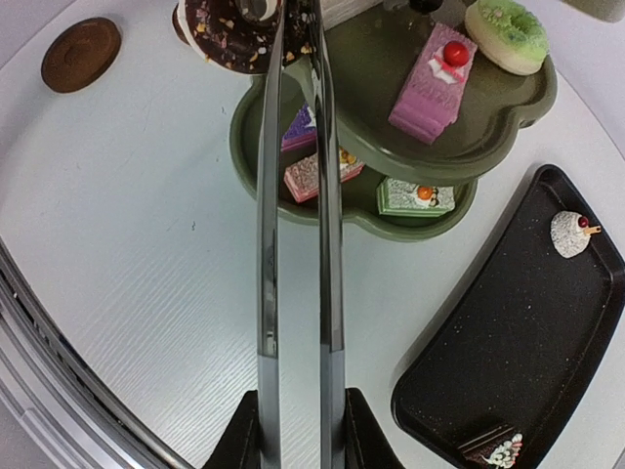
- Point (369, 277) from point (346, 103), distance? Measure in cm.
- 17.4 cm.
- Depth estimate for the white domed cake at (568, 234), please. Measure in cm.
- 30.6 cm.
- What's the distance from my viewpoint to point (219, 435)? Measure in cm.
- 26.6 cm.
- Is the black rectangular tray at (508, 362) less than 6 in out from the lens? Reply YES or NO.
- NO.
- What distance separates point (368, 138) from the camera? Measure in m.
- 0.159 m.
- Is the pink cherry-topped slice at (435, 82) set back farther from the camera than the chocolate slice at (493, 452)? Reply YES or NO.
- NO.
